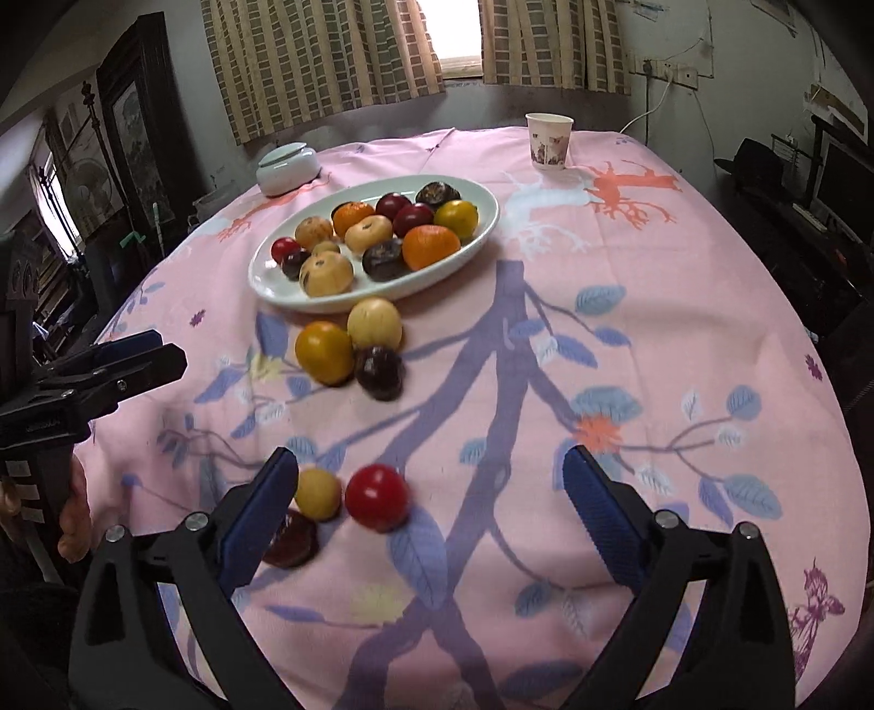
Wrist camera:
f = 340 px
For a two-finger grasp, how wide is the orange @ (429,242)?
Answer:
Around 4.3 centimetres
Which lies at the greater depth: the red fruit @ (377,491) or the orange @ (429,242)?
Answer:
The orange
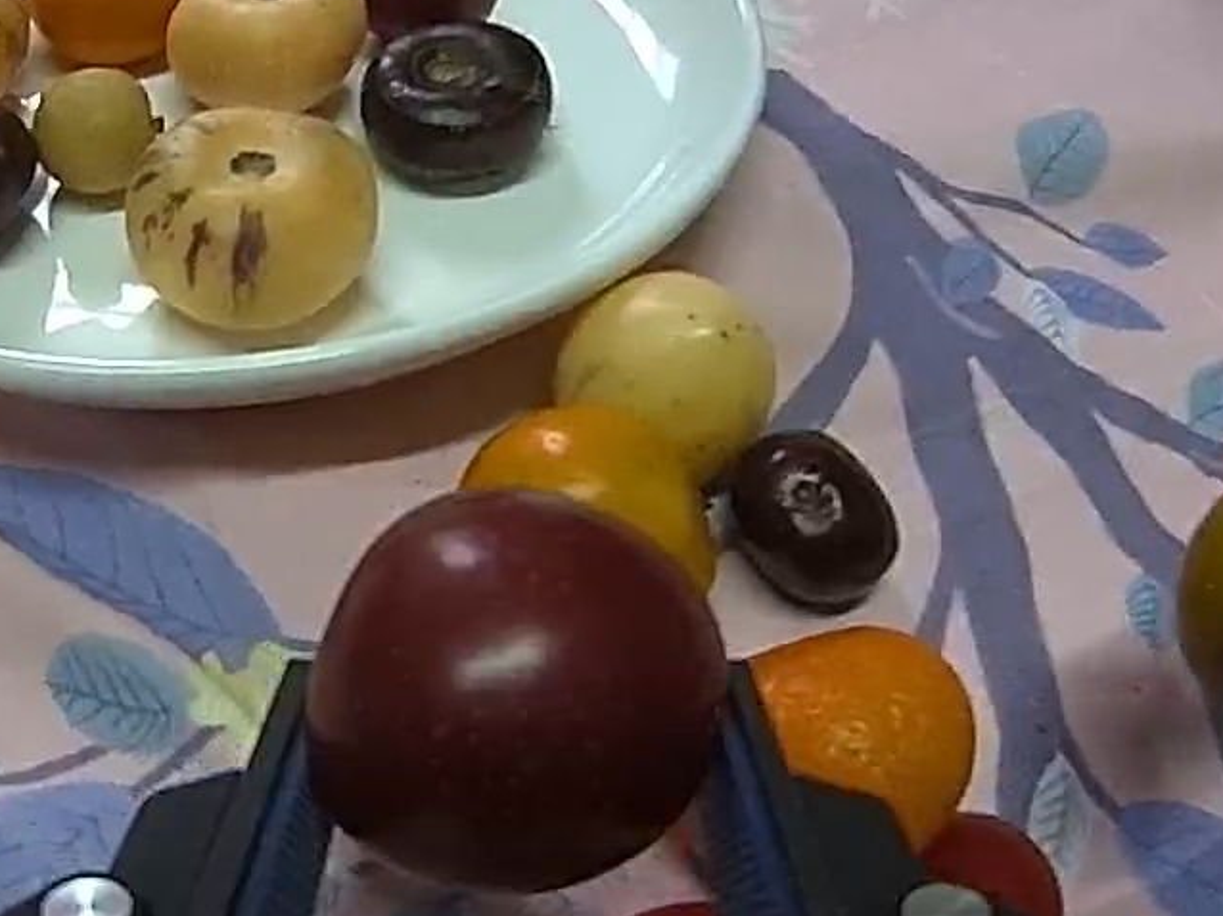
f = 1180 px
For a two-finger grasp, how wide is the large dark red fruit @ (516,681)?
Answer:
Around 3.8 centimetres
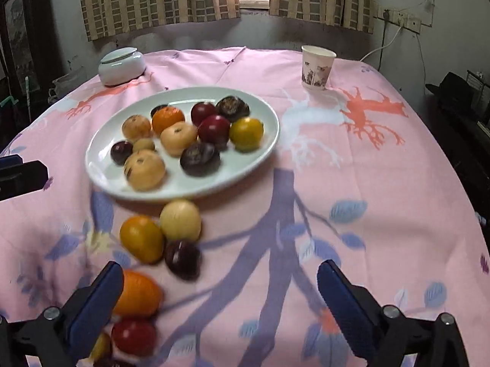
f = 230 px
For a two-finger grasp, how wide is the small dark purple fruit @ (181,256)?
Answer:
Around 2.9 centimetres
